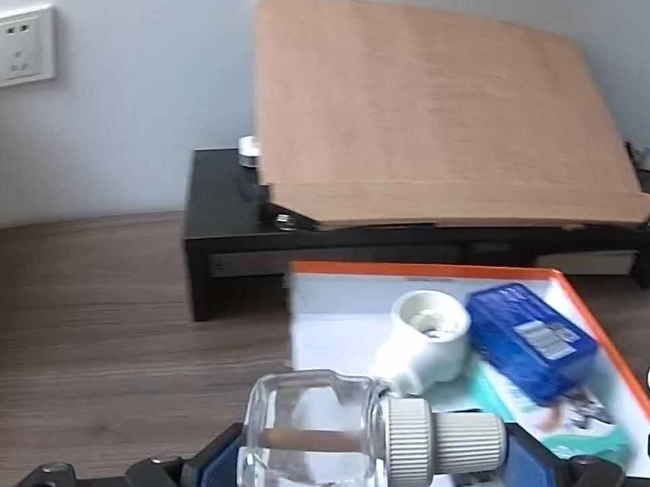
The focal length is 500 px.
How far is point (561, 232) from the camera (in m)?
0.43
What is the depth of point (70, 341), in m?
0.35
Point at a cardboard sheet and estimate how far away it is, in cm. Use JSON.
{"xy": [391, 112], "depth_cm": 42.1}
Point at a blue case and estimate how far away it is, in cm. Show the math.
Pixel: (526, 340)
Endpoints: (470, 294), (579, 383)
Size in the image = sqrt((579 - 470)^2 + (383 - 294)^2) = 141 px
True size ≈ 9.8 cm
Distance = focal length * true size / size in the image = 500 * 9.8 / 141 = 34.8 cm
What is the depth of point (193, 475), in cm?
10.4
